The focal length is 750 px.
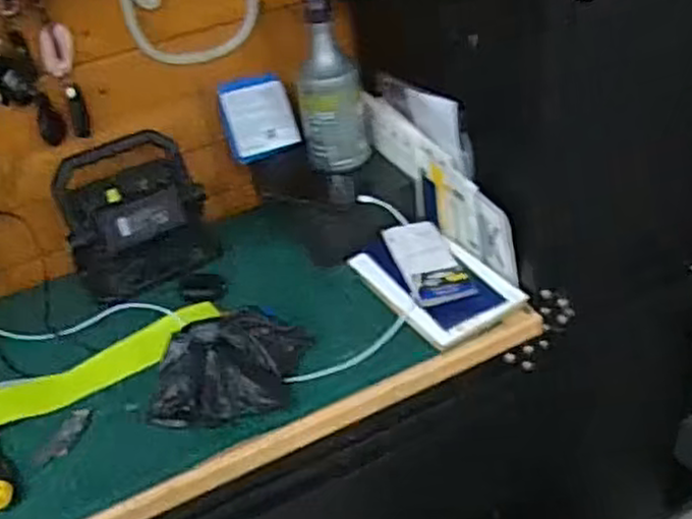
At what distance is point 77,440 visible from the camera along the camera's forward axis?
35.28 inches

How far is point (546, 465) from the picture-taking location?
125.1cm

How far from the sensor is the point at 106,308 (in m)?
1.042

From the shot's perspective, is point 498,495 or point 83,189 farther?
point 498,495

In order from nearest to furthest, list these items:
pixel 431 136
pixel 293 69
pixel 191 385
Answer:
pixel 191 385 < pixel 431 136 < pixel 293 69

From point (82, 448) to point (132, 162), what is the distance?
0.392 m

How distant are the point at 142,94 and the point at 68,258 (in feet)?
0.852

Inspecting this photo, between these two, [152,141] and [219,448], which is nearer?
[219,448]

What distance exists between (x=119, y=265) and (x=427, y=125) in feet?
1.533

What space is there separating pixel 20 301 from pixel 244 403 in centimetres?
38.7

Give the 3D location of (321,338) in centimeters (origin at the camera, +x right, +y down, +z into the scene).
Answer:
(-3.3, 10.6, 101.2)

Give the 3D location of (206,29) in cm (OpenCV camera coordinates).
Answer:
(-20.3, -33.4, 109.7)

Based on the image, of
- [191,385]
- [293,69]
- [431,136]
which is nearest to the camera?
[191,385]

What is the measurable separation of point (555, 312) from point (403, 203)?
26.4cm

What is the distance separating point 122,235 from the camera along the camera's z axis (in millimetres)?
1045

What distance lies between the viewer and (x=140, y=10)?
1042 mm

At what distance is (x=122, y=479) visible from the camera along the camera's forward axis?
2.881 feet

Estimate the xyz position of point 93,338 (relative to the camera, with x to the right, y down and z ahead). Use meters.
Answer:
(-0.337, 0.105, 1.015)

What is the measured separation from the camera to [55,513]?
84.7cm

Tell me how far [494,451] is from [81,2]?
0.918 meters

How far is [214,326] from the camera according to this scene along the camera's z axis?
3.019ft

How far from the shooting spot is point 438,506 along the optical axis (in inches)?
49.14

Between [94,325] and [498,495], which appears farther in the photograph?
[498,495]
